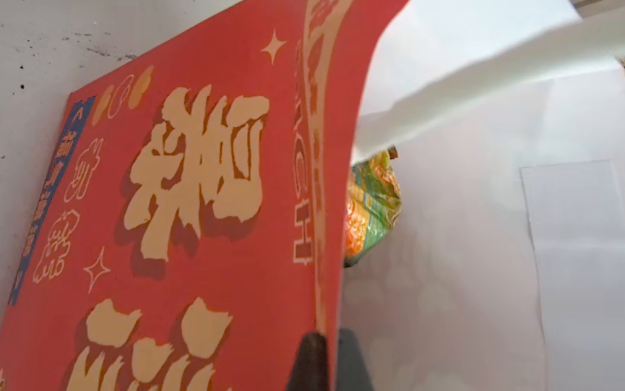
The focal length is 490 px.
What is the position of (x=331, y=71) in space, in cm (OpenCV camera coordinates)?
(0.4, -2.7, 10.7)

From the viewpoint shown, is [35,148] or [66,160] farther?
[35,148]

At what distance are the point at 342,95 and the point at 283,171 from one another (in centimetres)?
2.6

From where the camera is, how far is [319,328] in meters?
0.098

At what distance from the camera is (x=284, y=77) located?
0.414 feet

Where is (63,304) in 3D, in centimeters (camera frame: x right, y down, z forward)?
(-9.0, 3.4, 19.3)

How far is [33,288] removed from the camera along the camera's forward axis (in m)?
0.223

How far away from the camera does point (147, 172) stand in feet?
0.577

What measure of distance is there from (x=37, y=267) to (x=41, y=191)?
49 millimetres

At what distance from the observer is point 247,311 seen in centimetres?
11.8

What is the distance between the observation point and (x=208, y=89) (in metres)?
0.158

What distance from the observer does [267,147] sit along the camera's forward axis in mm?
127

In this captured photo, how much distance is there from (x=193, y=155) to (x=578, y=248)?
0.170 m

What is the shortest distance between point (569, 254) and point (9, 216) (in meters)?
0.276

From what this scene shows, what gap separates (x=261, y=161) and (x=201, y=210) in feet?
0.088

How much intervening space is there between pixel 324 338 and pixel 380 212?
0.134 m

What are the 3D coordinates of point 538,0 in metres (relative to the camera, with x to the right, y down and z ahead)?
(0.074, -0.059, 0.148)

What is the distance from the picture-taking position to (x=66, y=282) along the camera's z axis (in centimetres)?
19.8

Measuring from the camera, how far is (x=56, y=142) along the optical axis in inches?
10.67
